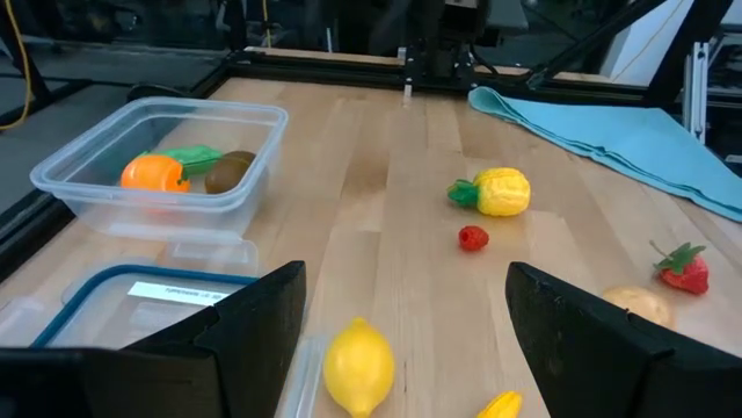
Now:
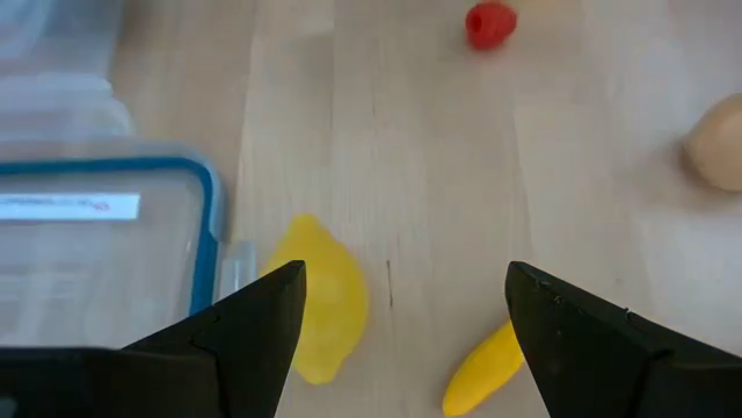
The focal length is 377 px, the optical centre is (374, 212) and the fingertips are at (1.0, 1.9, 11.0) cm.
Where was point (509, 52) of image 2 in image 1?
[485, 256]
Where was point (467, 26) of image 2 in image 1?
[459, 238]
